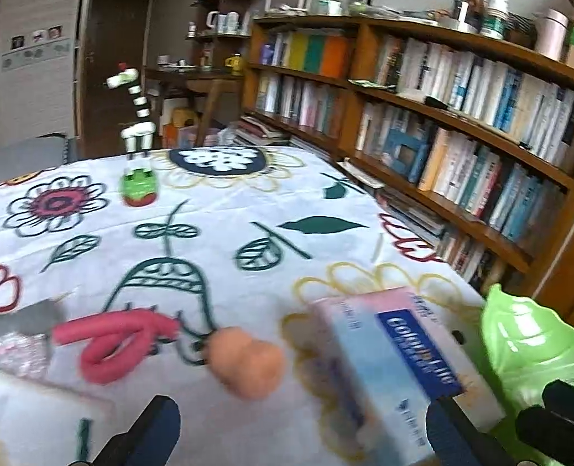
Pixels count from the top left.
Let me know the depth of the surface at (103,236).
321 millimetres

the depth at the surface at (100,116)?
3346 millimetres

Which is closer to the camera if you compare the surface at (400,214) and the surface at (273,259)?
The surface at (273,259)

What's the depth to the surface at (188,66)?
2316 millimetres

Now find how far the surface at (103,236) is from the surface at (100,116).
3852 millimetres

